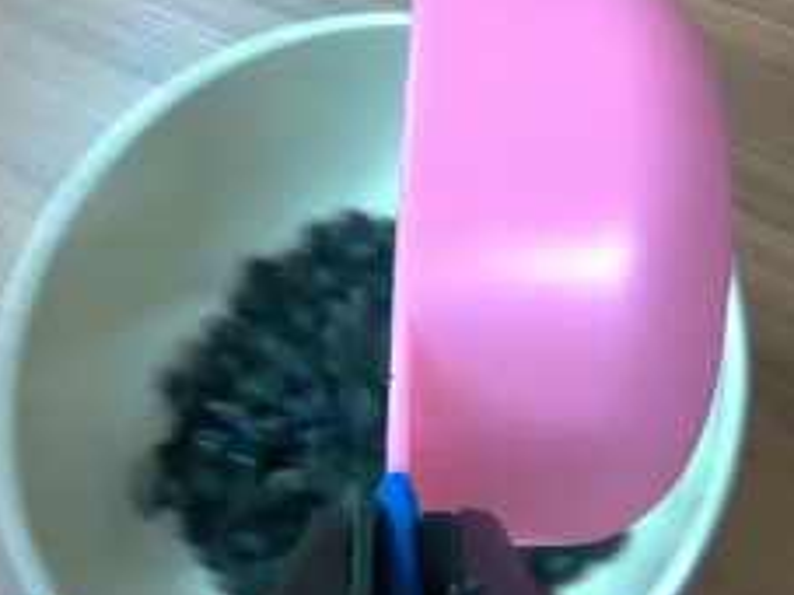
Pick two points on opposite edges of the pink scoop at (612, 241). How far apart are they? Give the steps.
Physical size ≈ 3.5 cm
Edge pixels: (401, 227), (729, 250)
Size in pixels = √((729 - 401)² + (250 - 227)²) = 329 px
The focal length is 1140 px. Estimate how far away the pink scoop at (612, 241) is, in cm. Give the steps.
Distance from the camera = focal length · physical size / size in pixels = 1140 · 3.5 / 329 = 12.1 cm
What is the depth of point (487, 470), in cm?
11.6
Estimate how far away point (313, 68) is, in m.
0.29
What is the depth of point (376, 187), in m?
0.32
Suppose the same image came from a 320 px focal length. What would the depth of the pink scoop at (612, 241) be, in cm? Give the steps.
Distance from the camera = focal length · physical size / size in pixels = 320 · 3.5 / 329 = 3.4 cm
